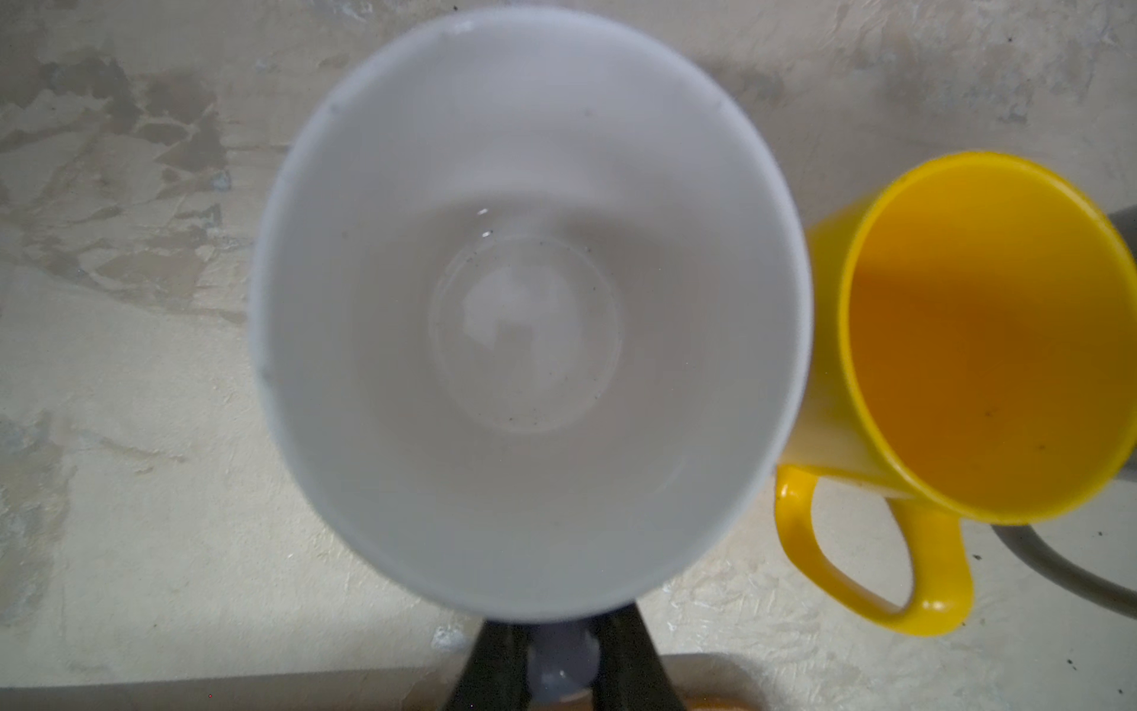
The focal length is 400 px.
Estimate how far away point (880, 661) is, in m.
0.18
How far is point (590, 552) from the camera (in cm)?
7.1
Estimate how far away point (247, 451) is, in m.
0.17
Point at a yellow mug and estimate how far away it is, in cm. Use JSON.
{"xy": [969, 408], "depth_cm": 12.7}
